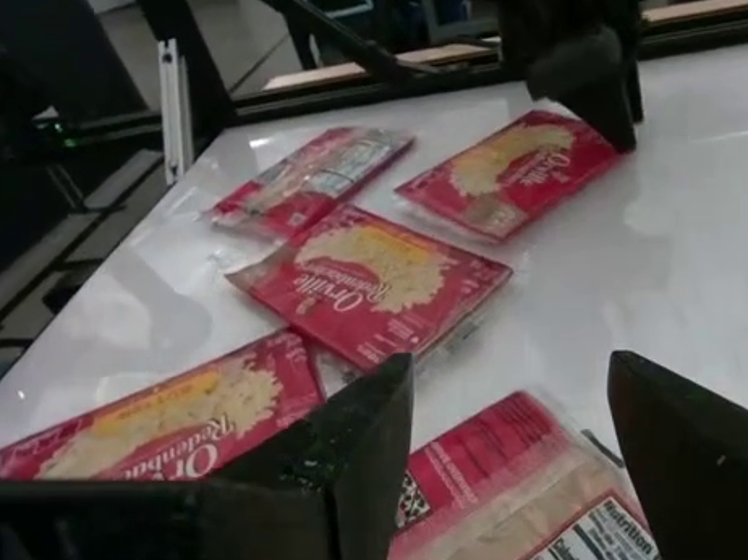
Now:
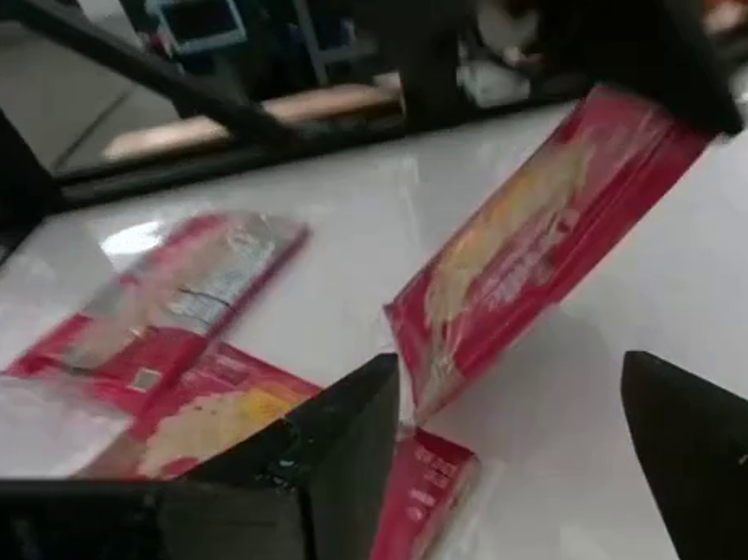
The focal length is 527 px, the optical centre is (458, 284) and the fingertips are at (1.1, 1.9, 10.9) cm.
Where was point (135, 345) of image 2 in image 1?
[290, 200]
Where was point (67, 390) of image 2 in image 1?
[246, 223]
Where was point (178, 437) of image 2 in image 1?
[319, 247]
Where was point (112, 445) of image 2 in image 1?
[276, 251]
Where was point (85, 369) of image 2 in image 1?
[257, 212]
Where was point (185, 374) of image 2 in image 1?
[322, 218]
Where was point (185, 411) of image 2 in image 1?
[323, 236]
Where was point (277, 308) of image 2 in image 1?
[388, 185]
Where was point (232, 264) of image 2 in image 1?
[357, 157]
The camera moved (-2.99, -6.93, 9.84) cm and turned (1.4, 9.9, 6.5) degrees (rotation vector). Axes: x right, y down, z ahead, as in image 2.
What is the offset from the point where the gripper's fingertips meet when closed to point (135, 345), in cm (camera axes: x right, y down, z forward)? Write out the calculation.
Same point in image 1: (290, 200)
Lens distortion: small
With the camera's turn undone = (290, 200) rotated by (-1.4, -9.9, -6.5) degrees = (175, 234)
Disparity in y = 234 - 345 = -111 px
Pixels from centre = 234 - 284 = -50 px
Depth = (focal length * move down - pixels from centre * move ahead) / disparity = (527 * (-6.93) - (-50) * 9.84) / (-111) = (-3652.11 - (-492)) / (-111) = -3160.11 / (-111) = 28.5 cm
Right of the camera ≈ -17.7 cm
Down from the camera ≈ 3.3 cm
From the fingertips = (right, down, depth) - fingertips = (-17.7, 3.3, 28.5) - (1.1, 1.9, 10.9) = (-18.8, 1.4, 17.6) cm
Would the fingertips close on that exact spot? no
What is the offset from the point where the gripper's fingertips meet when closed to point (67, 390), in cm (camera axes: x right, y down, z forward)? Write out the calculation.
Same point in image 1: (246, 223)
Lens distortion: small
With the camera's turn undone = (246, 223) rotated by (-1.4, -9.9, -6.5) degrees = (126, 263)
Disparity in y = 263 - 390 = -127 px
Pixels from centre = 263 - 284 = -21 px
Depth = (focal length * move down - pixels from centre * move ahead) / disparity = (527 * (-6.93) - (-21) * 9.84) / (-127) = (-3652.11 - (-206.64)) / (-127) = -3445.47 / (-127) = 27.1 cm
Right of the camera ≈ -20.4 cm
Down from the camera ≈ 5.5 cm
From the fingertips = (right, down, depth) - fingertips = (-20.4, 5.5, 27.1) - (1.1, 1.9, 10.9) = (-21.5, 3.6, 16.2) cm
Would the fingertips close on that exact spot? no
